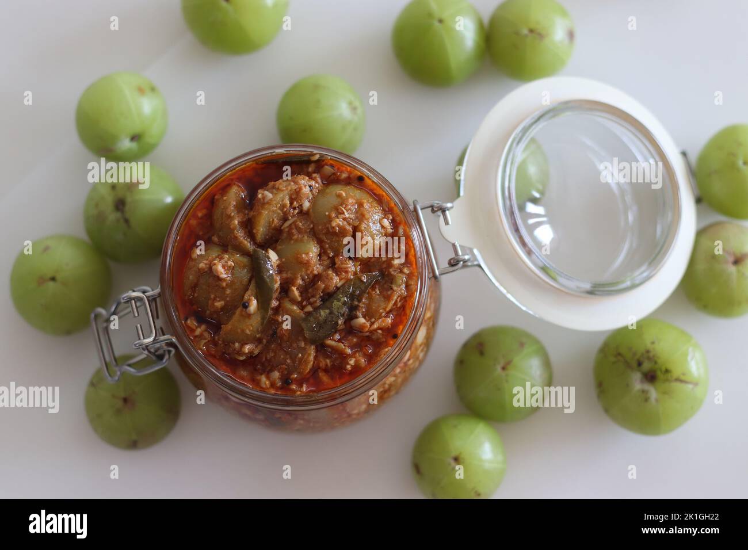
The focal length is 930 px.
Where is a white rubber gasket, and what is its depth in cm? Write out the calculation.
Position in the image: (498, 241)
Endpoints: (493, 109), (628, 321)
Span in pixels = sqrt((628 - 493)**2 + (321 - 109)**2) = 251 px
True span ~ 9.4 cm
Depth = focal length * true span / span in pixels = 930 * 9.4 / 251 = 34.8 cm
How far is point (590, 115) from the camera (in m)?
0.351
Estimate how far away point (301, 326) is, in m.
0.304
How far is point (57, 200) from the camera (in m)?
0.387
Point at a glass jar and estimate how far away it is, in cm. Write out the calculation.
Position in the image: (491, 229)
Endpoints: (109, 378), (688, 167)
Span in pixels = sqrt((688 - 109)**2 + (378 - 167)**2) = 616 px
True span ~ 22.8 cm
Depth = focal length * true span / span in pixels = 930 * 22.8 / 616 = 34.4 cm
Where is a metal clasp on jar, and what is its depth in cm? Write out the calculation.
Position in the image: (144, 340)
Endpoints: (129, 373), (138, 286)
Span in pixels = sqrt((138 - 129)**2 + (373 - 286)**2) = 87 px
True span ~ 3.2 cm
Depth = focal length * true span / span in pixels = 930 * 3.2 / 87 = 34.2 cm
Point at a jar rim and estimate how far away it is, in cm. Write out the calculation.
Position in the image: (308, 397)
Endpoints: (225, 164), (355, 395)
Span in pixels = sqrt((355 - 225)**2 + (395 - 164)**2) = 265 px
True span ~ 8.9 cm
Depth = focal length * true span / span in pixels = 930 * 8.9 / 265 = 31.2 cm
